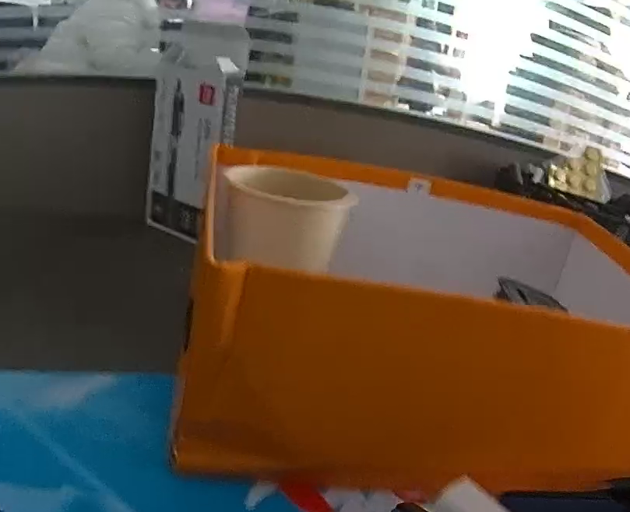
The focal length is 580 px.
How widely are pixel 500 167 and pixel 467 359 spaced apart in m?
0.379

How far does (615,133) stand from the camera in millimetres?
574

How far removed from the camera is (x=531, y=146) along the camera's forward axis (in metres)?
0.555

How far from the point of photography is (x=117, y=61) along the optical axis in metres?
0.465

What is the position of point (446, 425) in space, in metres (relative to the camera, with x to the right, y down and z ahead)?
(0.058, 0.069, 0.236)

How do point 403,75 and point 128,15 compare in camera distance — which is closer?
point 128,15

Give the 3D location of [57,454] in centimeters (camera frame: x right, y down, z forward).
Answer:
(-11.2, 8.6, 22.6)

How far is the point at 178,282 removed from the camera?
16.08 inches

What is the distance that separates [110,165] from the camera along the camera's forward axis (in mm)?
488

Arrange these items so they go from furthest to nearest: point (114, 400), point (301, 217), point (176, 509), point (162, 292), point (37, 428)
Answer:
point (162, 292), point (301, 217), point (114, 400), point (37, 428), point (176, 509)

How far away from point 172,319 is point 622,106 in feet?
1.717

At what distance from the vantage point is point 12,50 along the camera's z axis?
441 mm

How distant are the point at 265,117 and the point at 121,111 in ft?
0.408

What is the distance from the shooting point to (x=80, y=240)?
17.48 inches

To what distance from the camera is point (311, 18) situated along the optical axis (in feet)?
1.588

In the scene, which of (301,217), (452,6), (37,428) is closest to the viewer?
(37,428)

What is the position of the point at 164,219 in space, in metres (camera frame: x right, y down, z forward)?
(-0.127, -0.033, 0.487)

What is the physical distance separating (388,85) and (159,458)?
398 millimetres

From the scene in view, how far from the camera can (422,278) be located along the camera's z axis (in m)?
0.423

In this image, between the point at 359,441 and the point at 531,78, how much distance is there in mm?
445

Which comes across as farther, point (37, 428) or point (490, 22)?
point (490, 22)

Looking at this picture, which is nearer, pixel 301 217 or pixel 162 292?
pixel 301 217
